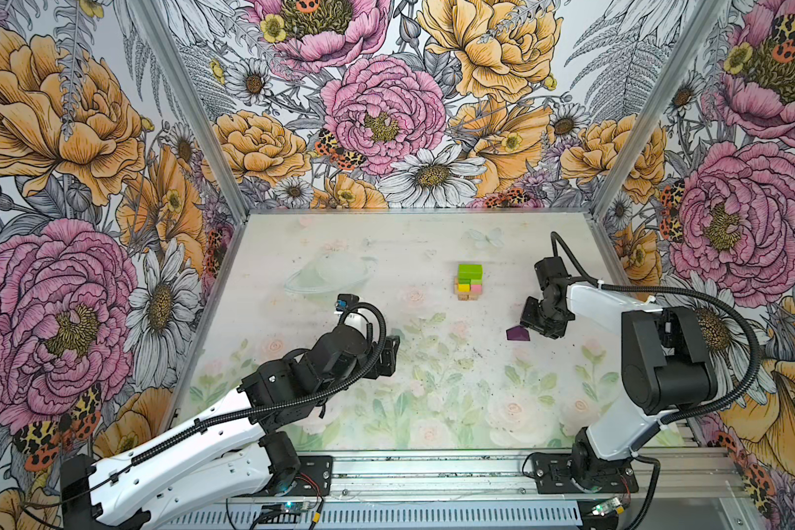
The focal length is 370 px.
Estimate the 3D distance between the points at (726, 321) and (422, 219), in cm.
79.7
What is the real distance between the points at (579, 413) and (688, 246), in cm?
47.2
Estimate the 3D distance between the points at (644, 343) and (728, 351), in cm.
47.4
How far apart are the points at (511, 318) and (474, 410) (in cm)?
26.2
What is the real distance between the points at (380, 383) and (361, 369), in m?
0.266
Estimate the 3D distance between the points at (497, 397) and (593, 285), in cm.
35.3
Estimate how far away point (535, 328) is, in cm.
87.1
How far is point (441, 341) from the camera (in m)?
0.943
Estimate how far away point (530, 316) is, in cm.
87.7
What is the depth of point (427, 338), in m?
0.953
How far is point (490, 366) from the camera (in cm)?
90.8
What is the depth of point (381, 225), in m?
1.211
